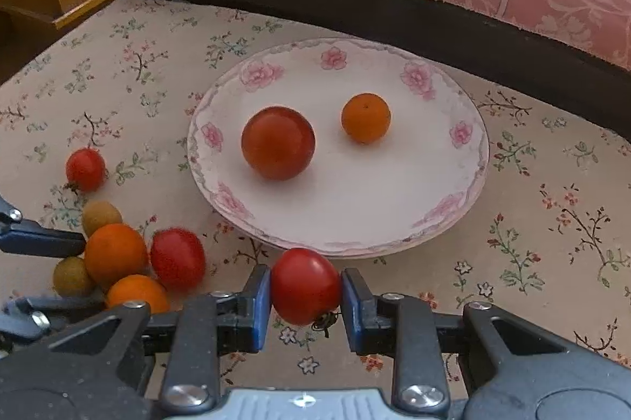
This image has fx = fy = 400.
A curtain is lowered over the photo from its top edge. Which of the small orange @ (x=366, y=118) or the red cherry tomato @ (x=306, y=285) gets covered first?
the small orange
To push the plate @ (x=465, y=205) off the nearer of the photo's left and right edges, which side of it do I poke, right or left?
left
Assuming the red cherry tomato @ (x=306, y=285) and the large tomato @ (x=279, y=142) were identical in real size, which would cover more pixels, the red cherry tomato @ (x=306, y=285) or the large tomato @ (x=279, y=142)?
the red cherry tomato
Would the small orange @ (x=366, y=118) take up more of the picture if it were relocated to the red cherry tomato @ (x=306, y=285)'s position?
yes
